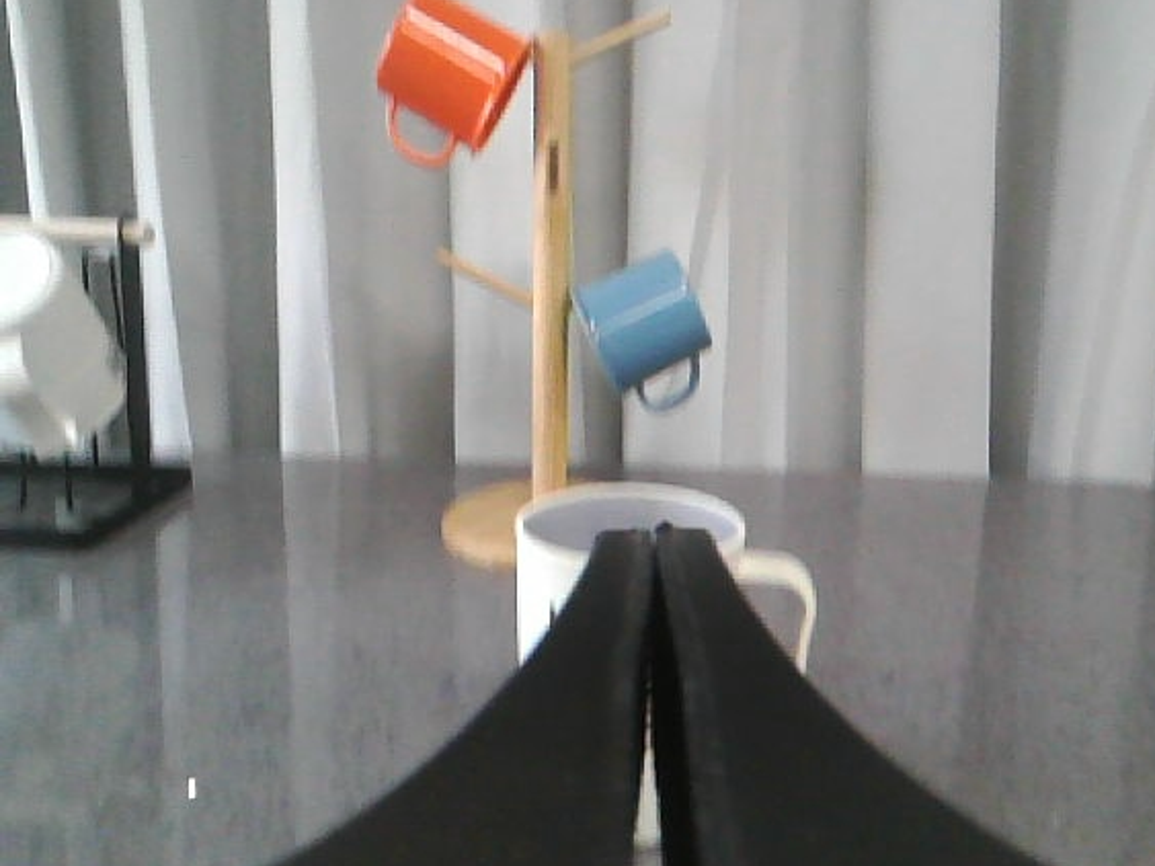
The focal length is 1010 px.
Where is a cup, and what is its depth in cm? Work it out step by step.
Pixel: (448, 62)
Edges: (382, 51), (499, 116)
Apparent span = √((499 - 382)² + (116 - 51)²) = 134 px
Real span ≈ 7.2 cm
Depth = focal length × real span / apparent span = 1010 × 7.2 / 134 = 54.3 cm
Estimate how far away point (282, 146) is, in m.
0.74
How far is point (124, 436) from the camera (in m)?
0.69
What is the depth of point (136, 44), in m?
0.73
